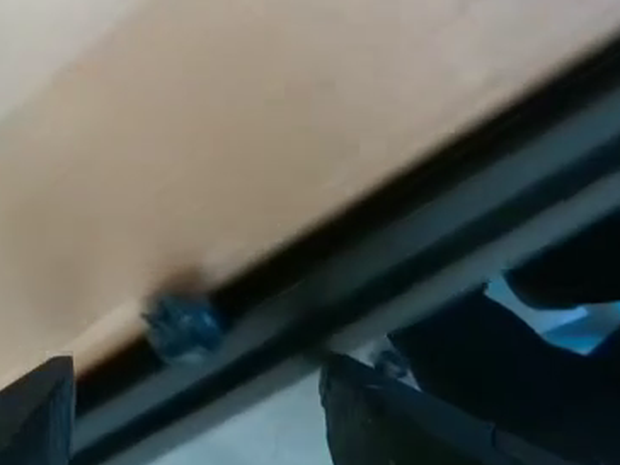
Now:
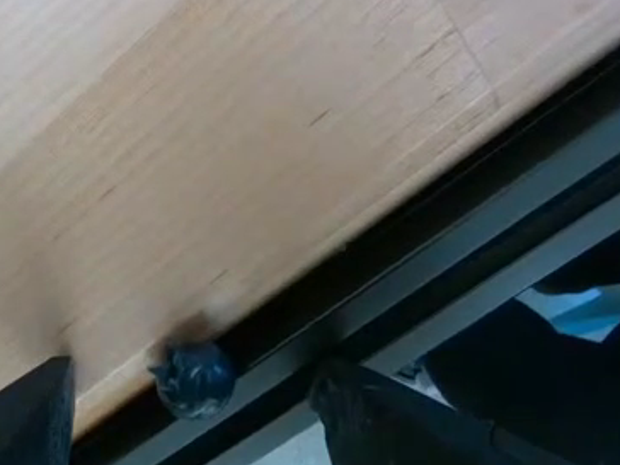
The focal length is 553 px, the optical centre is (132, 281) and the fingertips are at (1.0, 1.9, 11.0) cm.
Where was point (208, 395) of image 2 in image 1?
[198, 342]
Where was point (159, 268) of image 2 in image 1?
[158, 220]
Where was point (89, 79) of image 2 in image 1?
[105, 23]
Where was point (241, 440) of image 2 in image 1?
[223, 391]
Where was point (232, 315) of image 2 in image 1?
[223, 273]
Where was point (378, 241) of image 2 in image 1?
[372, 211]
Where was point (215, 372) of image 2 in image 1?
[205, 321]
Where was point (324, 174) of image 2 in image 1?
[326, 140]
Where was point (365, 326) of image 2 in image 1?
[348, 293]
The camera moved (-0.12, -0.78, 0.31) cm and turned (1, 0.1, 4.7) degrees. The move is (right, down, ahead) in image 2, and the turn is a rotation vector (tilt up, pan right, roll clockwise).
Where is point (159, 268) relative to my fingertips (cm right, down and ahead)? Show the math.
Match in image 1: (158, 220)
Lens distortion: small
Corrected for the turn = (158, 220) rotated by (-1, -0.1, -4.7) degrees = (152, 228)
Disparity in y = 228 − 268 = -40 px
Pixels from centre = 228 − 281 = -53 px
Depth = (focal length × move down − pixels from centre × move ahead) ÷ disparity = (553 × (-0.78) − (-53) × 0.31) ÷ (-40) = (-431.34 − (-16.43)) ÷ (-40) = -414.91 ÷ (-40) = 10.4 cm
Right of the camera = (x − centre x) × depth ÷ focal length = (159 − 132) × 10.4 ÷ 553 = 0.5 cm
Down from the camera = (y − centre y) × depth ÷ focal length = (268 − 281) × 10.4 ÷ 553 = -0.2 cm
Offset = (right, down, depth) − fingertips = (0.5, -0.2, 10.4) − (1.0, 1.9, 11.0) = (-0.5, -2.1, -0.6) cm
Between the fingers? no
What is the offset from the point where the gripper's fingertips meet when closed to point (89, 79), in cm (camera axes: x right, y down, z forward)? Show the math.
Match in image 1: (105, 23)
Lens distortion: small
Corrected for the turn = (105, 23) rotated by (-1, -0.1, -4.7) degrees = (84, 38)
Disparity in y = 38 − 79 = -41 px
Pixels from centre = 38 − 281 = -243 px
Depth = (focal length × move down − pixels from centre × move ahead) ÷ disparity = (553 × (-0.78) − (-243) × 0.31) ÷ (-41) = (-431.34 − (-75.33)) ÷ (-41) = -356.01 ÷ (-41) = 8.7 cm
Right of the camera = (x − centre x) × depth ÷ focal length = (89 − 132) × 8.7 ÷ 553 = -0.7 cm
Down from the camera = (y − centre y) × depth ÷ focal length = (79 − 281) × 8.7 ÷ 553 = -3.2 cm
Offset = (right, down, depth) − fingertips = (-0.7, -3.2, 8.7) − (1.0, 1.9, 11.0) = (-1.7, -5.1, -2.3) cm
Between the fingers? no
